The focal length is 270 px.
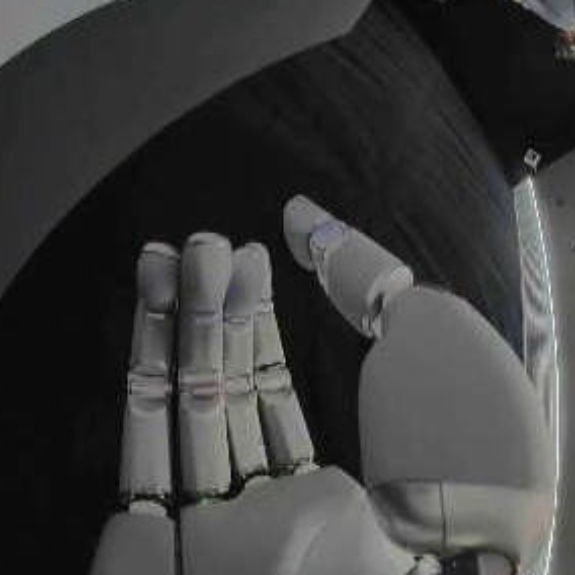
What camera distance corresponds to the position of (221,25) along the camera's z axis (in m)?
0.26

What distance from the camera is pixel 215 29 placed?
0.836ft

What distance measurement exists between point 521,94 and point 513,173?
74.7 centimetres

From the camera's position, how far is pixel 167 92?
0.27 m

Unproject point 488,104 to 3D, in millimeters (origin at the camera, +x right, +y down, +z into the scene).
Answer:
(1976, -1546, 2052)

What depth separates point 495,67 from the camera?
5.972ft

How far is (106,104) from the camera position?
0.650 ft

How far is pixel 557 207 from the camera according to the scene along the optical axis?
5.841ft

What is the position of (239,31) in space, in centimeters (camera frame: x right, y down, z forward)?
(-6.7, -26.5, 29.6)

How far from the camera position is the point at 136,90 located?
222 millimetres

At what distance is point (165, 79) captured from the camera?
0.820 ft

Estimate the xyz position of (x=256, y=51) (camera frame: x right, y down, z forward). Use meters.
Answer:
(-0.055, -0.296, 0.371)

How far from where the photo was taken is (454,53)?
6.363ft

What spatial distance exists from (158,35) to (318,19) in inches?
15.52
